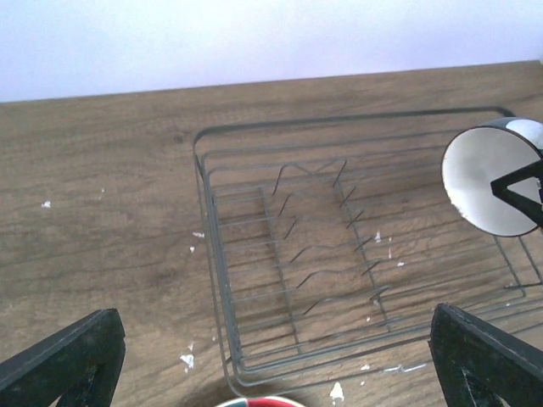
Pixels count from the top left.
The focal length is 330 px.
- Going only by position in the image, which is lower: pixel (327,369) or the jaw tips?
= pixel (327,369)
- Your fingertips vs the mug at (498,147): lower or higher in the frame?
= lower
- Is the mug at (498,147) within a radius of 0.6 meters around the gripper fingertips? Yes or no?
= yes
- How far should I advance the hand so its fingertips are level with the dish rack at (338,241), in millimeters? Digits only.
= 302
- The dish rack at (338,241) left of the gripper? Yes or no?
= no
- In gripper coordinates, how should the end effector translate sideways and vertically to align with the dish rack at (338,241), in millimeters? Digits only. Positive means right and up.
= (81, -152)
